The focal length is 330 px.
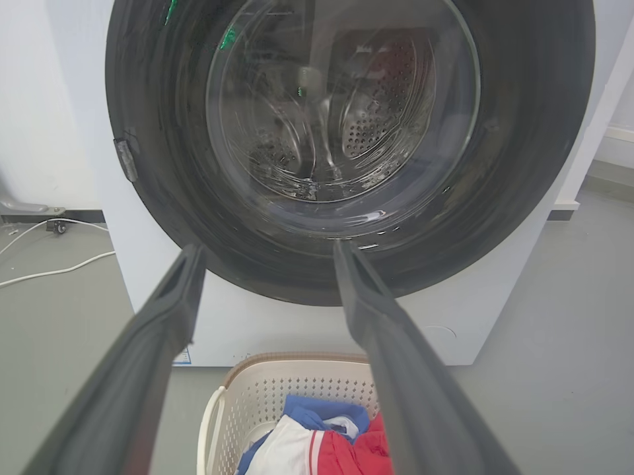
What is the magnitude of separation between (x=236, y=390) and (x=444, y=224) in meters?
0.362

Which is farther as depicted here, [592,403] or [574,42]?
[592,403]

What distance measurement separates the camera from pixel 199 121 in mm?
357

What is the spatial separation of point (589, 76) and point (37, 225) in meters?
1.387

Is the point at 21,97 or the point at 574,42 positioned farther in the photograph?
the point at 21,97

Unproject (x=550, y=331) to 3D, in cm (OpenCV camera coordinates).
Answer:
(52.4, 21.2, 76.8)

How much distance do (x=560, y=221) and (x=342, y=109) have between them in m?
1.138

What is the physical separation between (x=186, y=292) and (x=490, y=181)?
0.390m

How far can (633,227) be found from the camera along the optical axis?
1176 mm

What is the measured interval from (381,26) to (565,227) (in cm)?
114.7

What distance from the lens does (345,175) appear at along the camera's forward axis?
46.5 centimetres

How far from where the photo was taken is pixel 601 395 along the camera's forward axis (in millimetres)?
638

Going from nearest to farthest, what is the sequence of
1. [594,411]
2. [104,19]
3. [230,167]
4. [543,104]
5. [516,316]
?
[104,19] < [543,104] < [230,167] < [594,411] < [516,316]

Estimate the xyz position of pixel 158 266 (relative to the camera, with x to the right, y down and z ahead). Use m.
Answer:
(-0.232, 0.043, 0.455)

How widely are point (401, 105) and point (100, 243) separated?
0.973 m

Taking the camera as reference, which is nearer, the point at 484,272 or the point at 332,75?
the point at 332,75

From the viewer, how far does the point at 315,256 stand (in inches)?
16.95

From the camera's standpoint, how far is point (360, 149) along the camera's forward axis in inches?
17.60

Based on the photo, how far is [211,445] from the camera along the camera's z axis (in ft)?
1.256

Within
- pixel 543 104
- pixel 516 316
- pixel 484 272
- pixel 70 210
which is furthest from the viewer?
pixel 70 210

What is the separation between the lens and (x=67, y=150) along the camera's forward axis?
0.904 metres

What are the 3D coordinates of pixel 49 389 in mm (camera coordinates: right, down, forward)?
(-503, 290, 558)

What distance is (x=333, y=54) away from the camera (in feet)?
1.186
